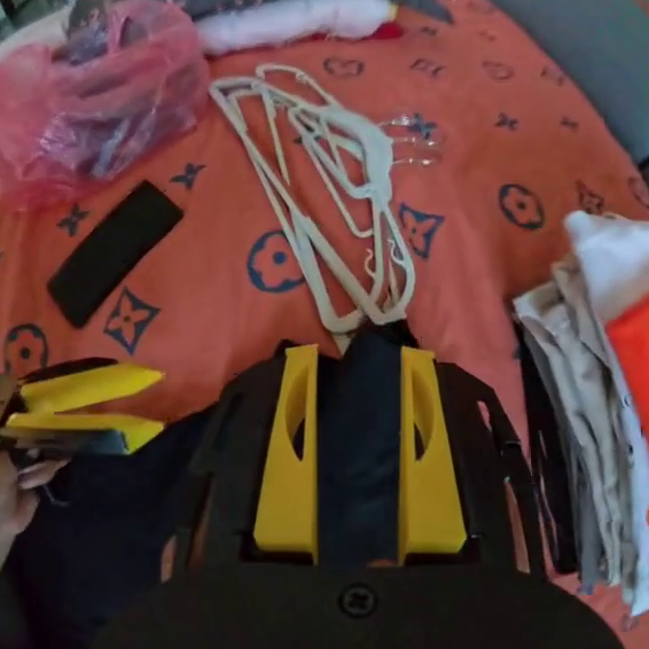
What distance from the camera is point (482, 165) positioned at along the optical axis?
0.453m

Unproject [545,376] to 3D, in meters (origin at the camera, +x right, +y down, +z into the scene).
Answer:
(0.264, 0.059, 0.327)

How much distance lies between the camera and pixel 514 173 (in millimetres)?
452

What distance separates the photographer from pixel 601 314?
23.4 centimetres

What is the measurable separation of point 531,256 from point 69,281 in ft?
2.178

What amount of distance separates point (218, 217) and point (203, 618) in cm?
43.4

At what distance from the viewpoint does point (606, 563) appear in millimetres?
231

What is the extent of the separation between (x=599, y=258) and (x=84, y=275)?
61.3 cm

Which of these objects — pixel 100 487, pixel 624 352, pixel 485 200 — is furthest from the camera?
pixel 485 200

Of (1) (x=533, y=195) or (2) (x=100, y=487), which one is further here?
(1) (x=533, y=195)

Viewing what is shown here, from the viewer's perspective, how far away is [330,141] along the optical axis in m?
0.436

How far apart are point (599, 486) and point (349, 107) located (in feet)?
2.136

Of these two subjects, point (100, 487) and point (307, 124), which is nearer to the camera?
point (100, 487)

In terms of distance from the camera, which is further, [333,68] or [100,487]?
[333,68]

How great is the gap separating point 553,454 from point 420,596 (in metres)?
0.418

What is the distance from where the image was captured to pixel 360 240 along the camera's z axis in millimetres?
400

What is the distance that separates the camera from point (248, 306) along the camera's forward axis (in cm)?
37.6

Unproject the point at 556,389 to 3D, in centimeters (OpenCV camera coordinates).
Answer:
(27.0, 7.2, 31.0)

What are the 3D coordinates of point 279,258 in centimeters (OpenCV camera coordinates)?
(-5.6, -8.1, 39.1)

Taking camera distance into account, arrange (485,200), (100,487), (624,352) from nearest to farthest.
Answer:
(624,352) < (100,487) < (485,200)

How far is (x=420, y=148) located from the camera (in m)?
0.452

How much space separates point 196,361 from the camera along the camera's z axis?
1.178 feet

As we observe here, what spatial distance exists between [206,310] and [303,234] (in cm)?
14.8
